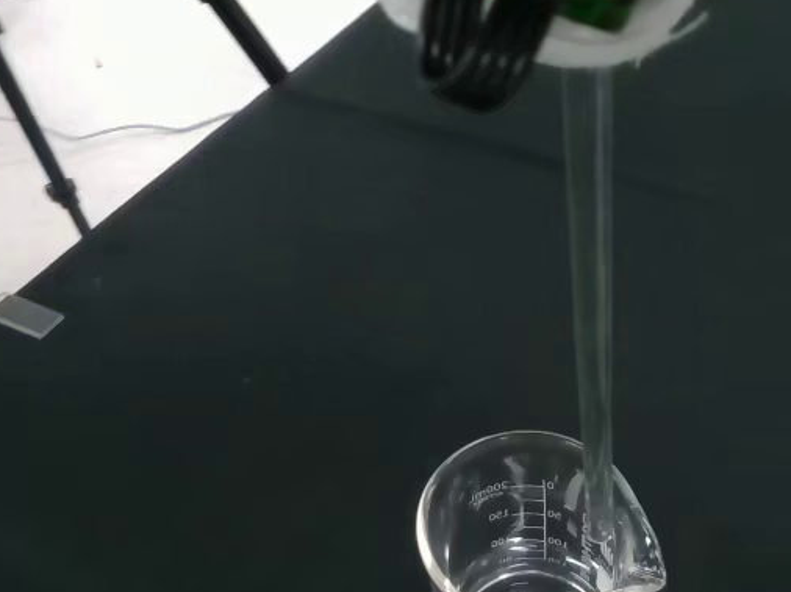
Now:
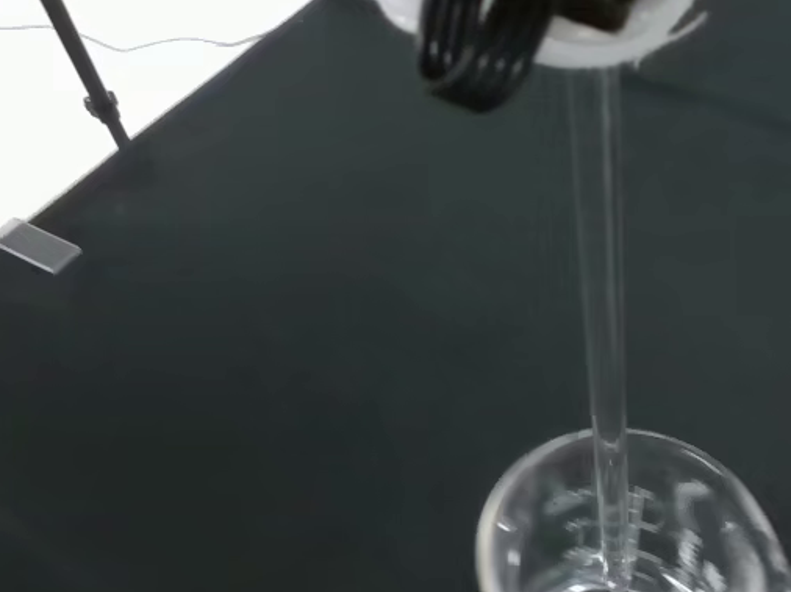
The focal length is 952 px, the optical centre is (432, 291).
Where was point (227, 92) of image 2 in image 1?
[192, 176]
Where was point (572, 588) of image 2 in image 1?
[501, 576]
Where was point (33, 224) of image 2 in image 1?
[21, 296]
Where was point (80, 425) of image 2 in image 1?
[71, 468]
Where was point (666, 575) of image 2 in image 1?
[571, 558]
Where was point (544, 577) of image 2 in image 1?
[476, 564]
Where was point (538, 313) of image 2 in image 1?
[469, 356]
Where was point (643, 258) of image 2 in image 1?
[557, 307]
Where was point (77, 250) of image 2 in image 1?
[61, 318]
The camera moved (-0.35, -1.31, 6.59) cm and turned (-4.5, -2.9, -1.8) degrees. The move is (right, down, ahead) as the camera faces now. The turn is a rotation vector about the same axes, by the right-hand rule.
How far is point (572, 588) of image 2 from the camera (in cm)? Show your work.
Same point in image 1: (501, 576)
Lens distortion: small
Corrected for the turn = (501, 576) rotated by (4.5, 2.9, 1.8) degrees = (540, 500)
Shift in y = 500 - 588 = -88 px
Pixels from centre = 500 - 291 = 209 px
Depth = (focal length * move down - pixels from centre * move ahead) / shift = (952 * (-1.31) - 209 * 6.59) / (-88) = (-1247.12 - 1377.31) / (-88) = -2624.43 / (-88) = 29.8 cm
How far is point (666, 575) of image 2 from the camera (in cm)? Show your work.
Same point in image 1: (571, 558)
Lens distortion: small
Corrected for the turn = (571, 558) rotated by (4.5, 2.9, 1.8) degrees = (610, 486)
Shift in y = 486 - 575 = -89 px
Pixels from centre = 486 - 291 = 195 px
Depth = (focal length * move down - pixels from centre * move ahead) / shift = (952 * (-1.31) - 195 * 6.59) / (-89) = (-1247.12 - 1285.05) / (-89) = -2532.17 / (-89) = 28.5 cm
